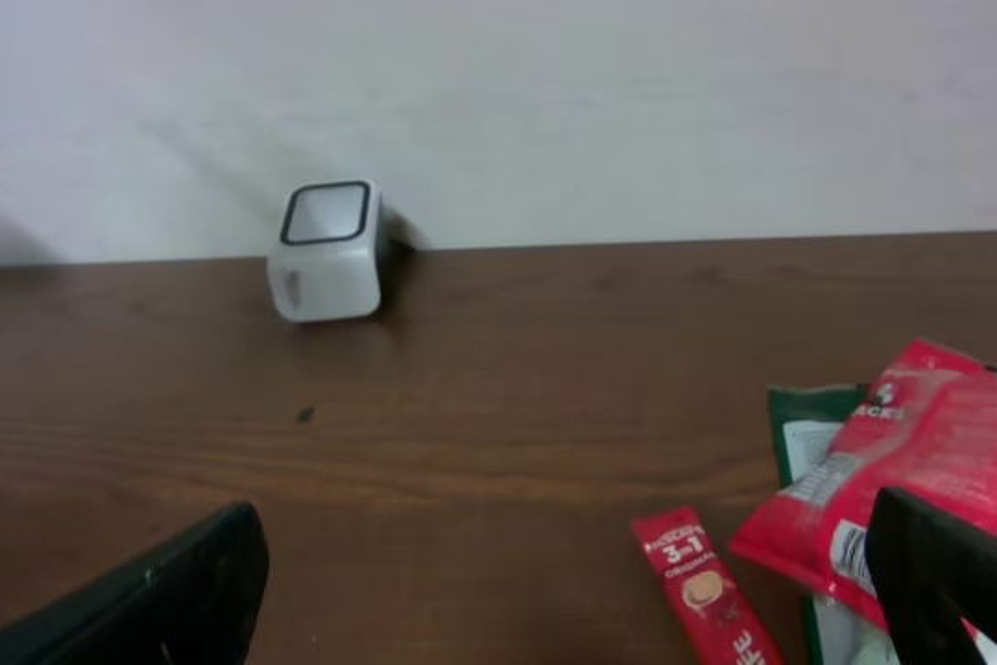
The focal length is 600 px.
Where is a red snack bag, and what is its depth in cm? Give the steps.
Location: (726, 628)
Endpoints: (675, 609), (733, 580)
Apparent size = sqrt((733 - 675)**2 + (609 - 580)**2) = 65 px
Physical size ~ 2.8 cm
Depth = focal length * physical size / apparent size = 600 * 2.8 / 65 = 25.8 cm
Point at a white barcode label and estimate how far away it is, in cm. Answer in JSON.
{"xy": [848, 545], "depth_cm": 22.9}
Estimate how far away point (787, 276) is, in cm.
53.5
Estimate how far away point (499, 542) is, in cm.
30.3
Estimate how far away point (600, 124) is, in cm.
56.1
